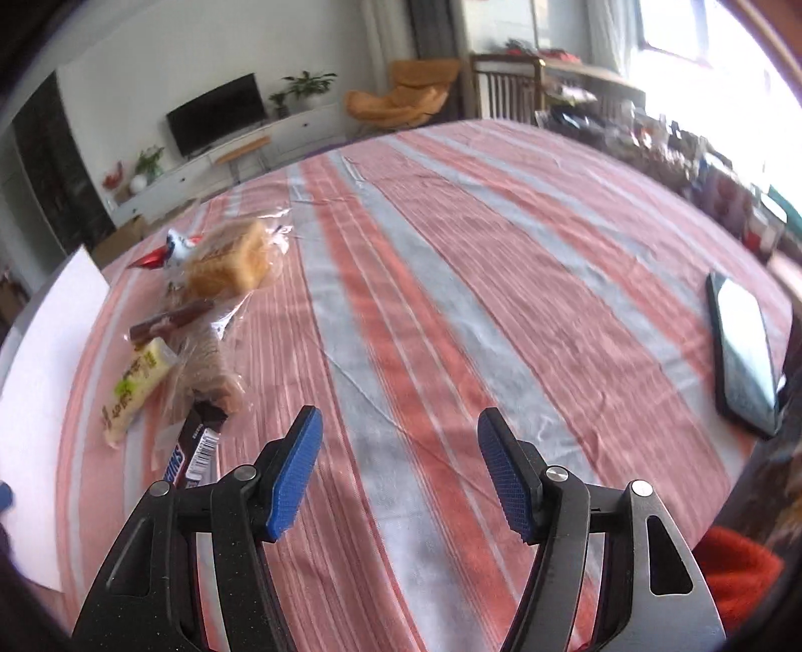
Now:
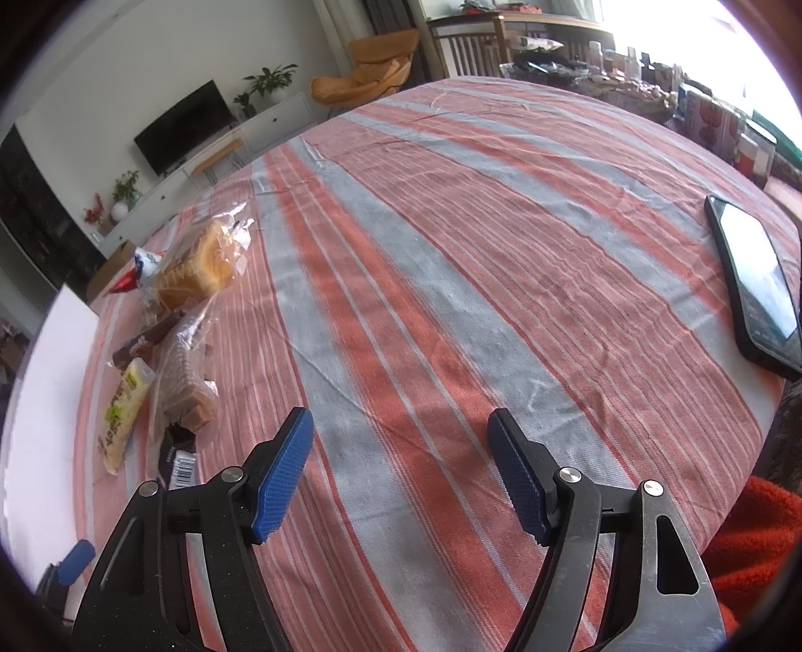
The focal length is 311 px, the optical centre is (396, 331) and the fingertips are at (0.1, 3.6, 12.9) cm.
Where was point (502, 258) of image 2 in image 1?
[526, 307]
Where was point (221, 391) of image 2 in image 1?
[249, 386]
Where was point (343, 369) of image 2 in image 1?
[377, 385]
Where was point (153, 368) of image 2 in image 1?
[174, 351]
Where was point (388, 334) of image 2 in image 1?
[421, 359]
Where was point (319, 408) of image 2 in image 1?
[352, 417]
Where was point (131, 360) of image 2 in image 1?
[150, 338]
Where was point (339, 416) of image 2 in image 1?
[370, 426]
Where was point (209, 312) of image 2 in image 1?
[242, 308]
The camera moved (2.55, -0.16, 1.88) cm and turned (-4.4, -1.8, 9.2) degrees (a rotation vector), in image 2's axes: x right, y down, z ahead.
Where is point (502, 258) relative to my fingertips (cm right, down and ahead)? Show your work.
Same point in image 1: (526, 307)
Lens distortion: too large to triangulate
Depth by eye ≈ 16.7 cm
Right of the camera ≈ 6.0 cm
Down from the camera ≈ -4.2 cm
Offset = (right, down, depth) - fingertips = (6.0, -4.2, 16.7) - (0.1, 3.6, 12.9) = (5.9, -7.8, 3.8) cm
Between the fingers? no
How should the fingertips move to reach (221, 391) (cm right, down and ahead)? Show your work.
Same point in image 1: (249, 386)
Lens distortion: too large to triangulate
Depth by eye ≈ 17.1 cm
Right of the camera ≈ -11.1 cm
Down from the camera ≈ 3.8 cm
Offset = (right, down, depth) - fingertips = (-11.1, 3.8, 17.1) - (0.1, 3.6, 12.9) = (-11.2, 0.2, 4.2) cm
Between the fingers? no
